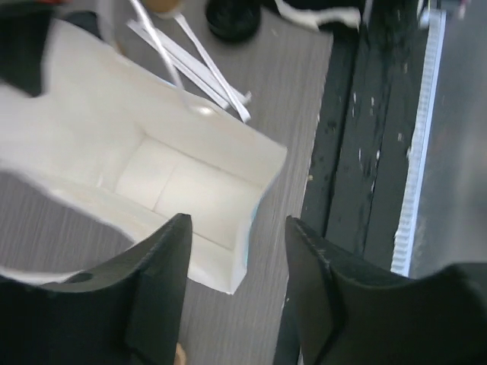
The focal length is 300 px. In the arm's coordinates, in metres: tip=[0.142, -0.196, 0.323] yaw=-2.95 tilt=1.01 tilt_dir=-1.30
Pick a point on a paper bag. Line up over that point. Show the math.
Paper bag: pixel (132, 175)
Spot straight below the gripper: (263, 222)
Error right in the image ≈ -0.213 m
Error up in the image ≈ 0.076 m
Image right, in the arm's axes = (cos(yaw), sin(yaw)) = (cos(-2.95), sin(-2.95)) = (-0.982, -0.190)
Image up, in the arm's axes = (-sin(yaw), cos(yaw)) = (0.190, -0.982)
Move = error right × image right + error up × image up = -0.213 × (-0.982, -0.190) + 0.076 × (0.190, -0.982) = (0.224, -0.034) m
Target = tip + move = (0.142, -0.196) + (0.224, -0.034) = (0.366, -0.230) m
Length of the move = √(0.224² + (-0.034)²) = 0.227 m
Already lined up (within 0.02 m)? 0.227 ≥ 0.02, so no
